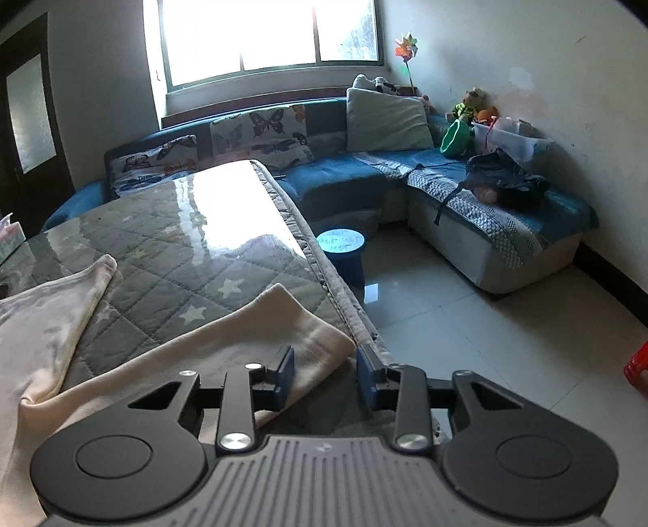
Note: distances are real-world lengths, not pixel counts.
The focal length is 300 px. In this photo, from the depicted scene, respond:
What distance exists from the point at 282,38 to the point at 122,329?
2.914 m

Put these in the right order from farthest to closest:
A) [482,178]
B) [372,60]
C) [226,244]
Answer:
[372,60]
[482,178]
[226,244]

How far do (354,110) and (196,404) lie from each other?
2.069 m

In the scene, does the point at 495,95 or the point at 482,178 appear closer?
the point at 482,178

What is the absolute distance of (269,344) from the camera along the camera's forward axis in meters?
0.161

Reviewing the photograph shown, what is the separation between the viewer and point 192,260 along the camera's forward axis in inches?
11.03

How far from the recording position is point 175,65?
1.898 m

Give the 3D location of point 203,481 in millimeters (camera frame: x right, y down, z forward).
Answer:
(-22, 37, 43)

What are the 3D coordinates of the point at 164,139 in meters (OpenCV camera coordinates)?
(-1.011, -0.892, 1.562)

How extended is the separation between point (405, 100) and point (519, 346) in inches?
68.34

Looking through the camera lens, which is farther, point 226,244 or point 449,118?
point 449,118

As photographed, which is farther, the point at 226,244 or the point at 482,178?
the point at 482,178

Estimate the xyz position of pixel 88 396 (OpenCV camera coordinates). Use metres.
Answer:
(-0.137, 0.067, 0.126)

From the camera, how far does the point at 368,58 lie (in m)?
2.366

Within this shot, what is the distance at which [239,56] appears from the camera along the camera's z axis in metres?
2.056

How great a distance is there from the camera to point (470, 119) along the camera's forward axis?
1.590 metres

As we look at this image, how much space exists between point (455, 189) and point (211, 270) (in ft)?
3.850

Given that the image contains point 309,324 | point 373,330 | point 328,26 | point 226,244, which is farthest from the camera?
point 328,26

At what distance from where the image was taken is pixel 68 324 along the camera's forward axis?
0.664ft

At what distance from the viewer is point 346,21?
6.852 ft

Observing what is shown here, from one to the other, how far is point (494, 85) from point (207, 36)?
234.0cm

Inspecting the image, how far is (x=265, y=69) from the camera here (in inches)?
85.85

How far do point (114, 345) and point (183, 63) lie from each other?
110.99 inches
